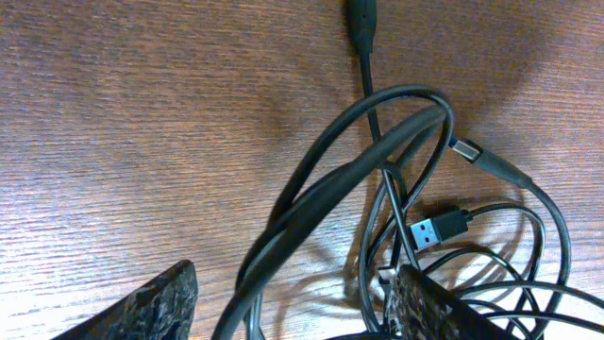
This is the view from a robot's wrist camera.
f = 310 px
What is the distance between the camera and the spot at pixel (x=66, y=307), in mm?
122 millimeters.
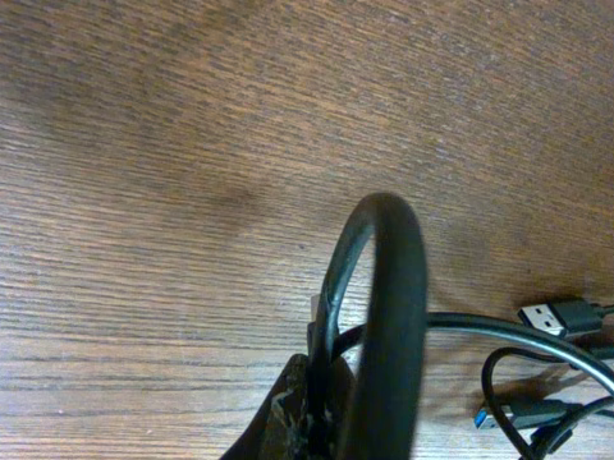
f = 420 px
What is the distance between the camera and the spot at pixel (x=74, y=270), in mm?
120 millimeters.
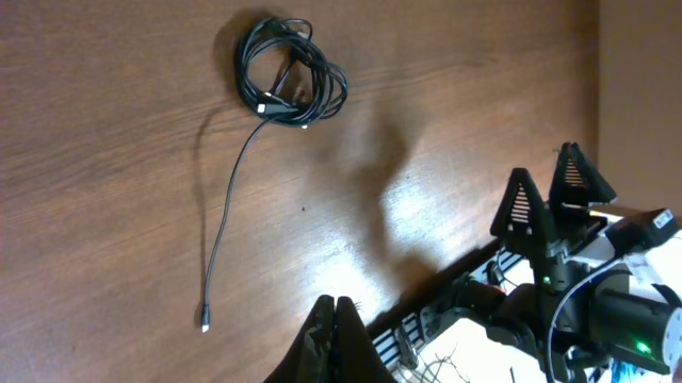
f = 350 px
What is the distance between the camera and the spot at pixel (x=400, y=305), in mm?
532 millimeters.
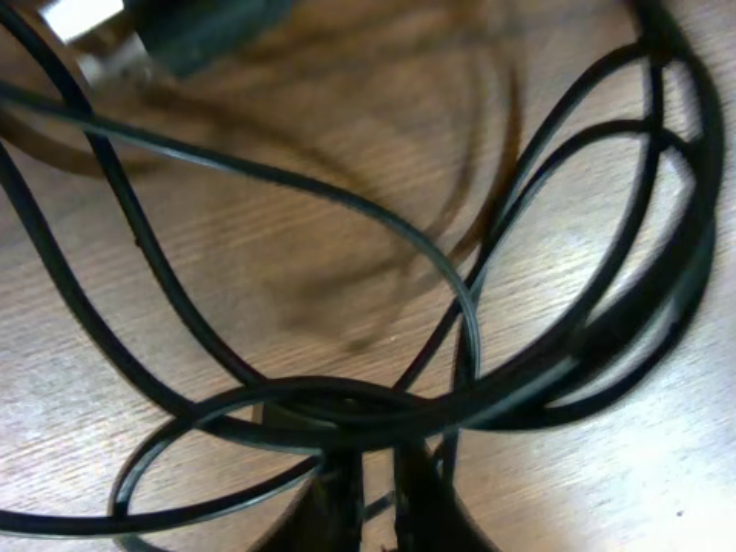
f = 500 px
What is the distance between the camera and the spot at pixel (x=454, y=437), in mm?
171 millimeters.
